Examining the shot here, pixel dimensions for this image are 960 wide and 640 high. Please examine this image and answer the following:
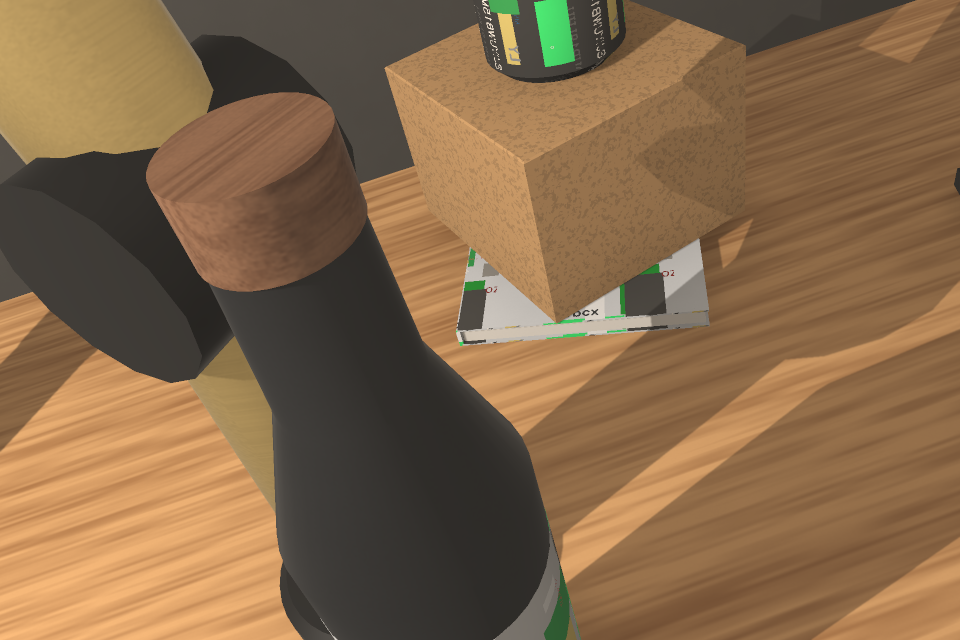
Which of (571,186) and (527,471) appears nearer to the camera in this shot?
(527,471)

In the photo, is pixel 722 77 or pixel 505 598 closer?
pixel 505 598

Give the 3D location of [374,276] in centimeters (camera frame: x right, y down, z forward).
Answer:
(-1.8, -0.7, 14.2)

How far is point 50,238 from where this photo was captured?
0.175 metres

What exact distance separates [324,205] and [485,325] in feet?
0.950

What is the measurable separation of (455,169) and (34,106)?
0.266 meters

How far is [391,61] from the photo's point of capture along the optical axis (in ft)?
2.069

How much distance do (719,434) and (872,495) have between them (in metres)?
0.062

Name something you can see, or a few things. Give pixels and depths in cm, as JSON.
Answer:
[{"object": "box", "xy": [580, 155], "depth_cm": 35.6}]

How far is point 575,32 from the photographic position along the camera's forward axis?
1.192 ft

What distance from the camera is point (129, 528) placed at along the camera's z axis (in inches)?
15.06

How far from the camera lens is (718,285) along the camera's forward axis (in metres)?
0.416

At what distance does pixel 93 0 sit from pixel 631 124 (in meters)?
0.245

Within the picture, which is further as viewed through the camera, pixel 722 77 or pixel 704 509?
pixel 722 77

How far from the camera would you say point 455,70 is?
41.3 centimetres

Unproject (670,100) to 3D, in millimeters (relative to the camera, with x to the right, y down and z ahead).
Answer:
(83, -95, 367)

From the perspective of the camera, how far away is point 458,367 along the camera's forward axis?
1.353ft

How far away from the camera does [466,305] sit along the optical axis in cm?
42.8
